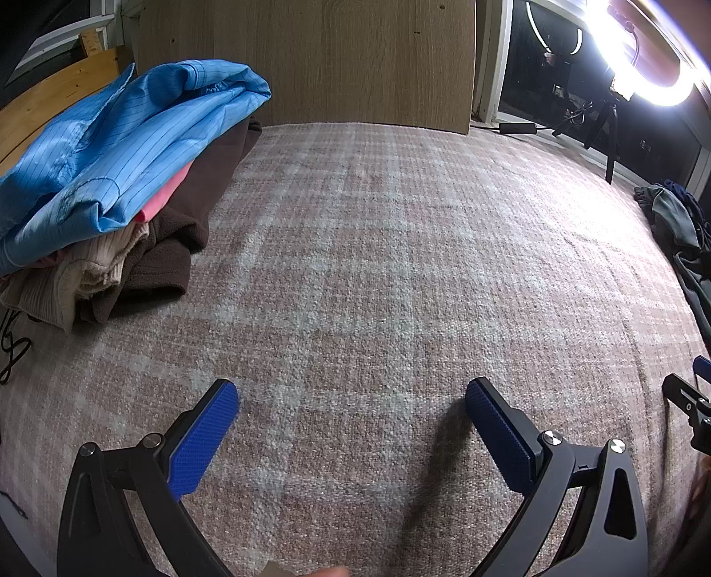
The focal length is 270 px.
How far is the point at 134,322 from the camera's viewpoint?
0.393ft

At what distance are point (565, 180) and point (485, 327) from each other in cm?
30.7

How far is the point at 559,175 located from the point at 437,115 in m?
0.19

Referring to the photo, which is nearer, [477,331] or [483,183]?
[477,331]

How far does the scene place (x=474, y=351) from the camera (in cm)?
11.7

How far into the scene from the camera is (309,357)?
0.11 m

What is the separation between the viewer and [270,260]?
0.15m

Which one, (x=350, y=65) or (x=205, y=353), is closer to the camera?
(x=205, y=353)

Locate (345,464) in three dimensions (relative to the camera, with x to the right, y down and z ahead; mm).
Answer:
(-2, 61, 88)

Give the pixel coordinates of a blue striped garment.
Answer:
(124, 129)

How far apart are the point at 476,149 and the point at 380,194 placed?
18.5cm

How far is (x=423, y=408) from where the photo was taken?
101 mm

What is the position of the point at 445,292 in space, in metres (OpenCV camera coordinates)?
(0.049, -0.004, 0.138)

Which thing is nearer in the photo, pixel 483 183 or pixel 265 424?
pixel 265 424

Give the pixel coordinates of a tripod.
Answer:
(612, 140)

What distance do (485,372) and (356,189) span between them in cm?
15.6

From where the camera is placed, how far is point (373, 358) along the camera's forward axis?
114 millimetres

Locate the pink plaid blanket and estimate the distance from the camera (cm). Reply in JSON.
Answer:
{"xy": [378, 266], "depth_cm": 14.7}

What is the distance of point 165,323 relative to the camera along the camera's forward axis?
120 mm

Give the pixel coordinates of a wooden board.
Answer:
[310, 58]

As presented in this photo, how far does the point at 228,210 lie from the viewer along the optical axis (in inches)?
7.12
